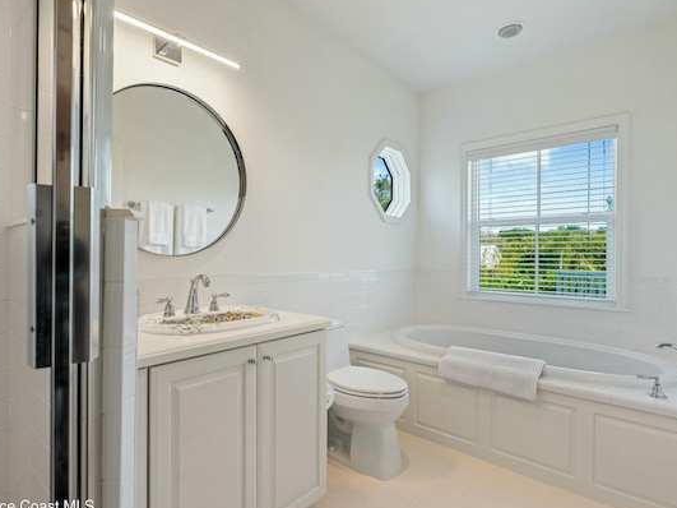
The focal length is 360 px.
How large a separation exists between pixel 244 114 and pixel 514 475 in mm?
2535

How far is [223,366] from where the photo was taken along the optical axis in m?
1.25

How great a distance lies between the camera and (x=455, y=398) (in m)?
2.33

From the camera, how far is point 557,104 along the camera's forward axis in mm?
2863

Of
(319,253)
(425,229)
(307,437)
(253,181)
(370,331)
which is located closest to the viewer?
(307,437)

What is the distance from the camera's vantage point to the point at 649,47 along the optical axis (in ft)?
8.33

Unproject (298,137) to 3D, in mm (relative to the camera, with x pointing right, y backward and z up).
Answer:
(-256, -2333, 745)

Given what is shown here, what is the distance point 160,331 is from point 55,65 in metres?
0.87

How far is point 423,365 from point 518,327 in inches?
41.9

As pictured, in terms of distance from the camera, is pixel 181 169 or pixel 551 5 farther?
pixel 551 5

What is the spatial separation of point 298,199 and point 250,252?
51 cm

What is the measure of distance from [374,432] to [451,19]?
262 centimetres

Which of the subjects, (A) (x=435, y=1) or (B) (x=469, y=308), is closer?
(A) (x=435, y=1)

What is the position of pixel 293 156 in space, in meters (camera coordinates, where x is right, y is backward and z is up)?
(-0.28, -2.30, 0.61)

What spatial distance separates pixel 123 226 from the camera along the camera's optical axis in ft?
2.33

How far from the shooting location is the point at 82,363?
0.59 m

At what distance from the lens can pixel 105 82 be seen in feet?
2.28

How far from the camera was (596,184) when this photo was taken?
9.09ft

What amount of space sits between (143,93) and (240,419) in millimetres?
1435

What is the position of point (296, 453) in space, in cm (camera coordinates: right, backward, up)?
(-18, -151, -84)

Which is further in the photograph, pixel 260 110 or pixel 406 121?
pixel 406 121

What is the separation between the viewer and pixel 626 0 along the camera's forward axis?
2.28 m

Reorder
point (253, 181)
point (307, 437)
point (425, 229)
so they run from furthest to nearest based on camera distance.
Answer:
point (425, 229) → point (253, 181) → point (307, 437)
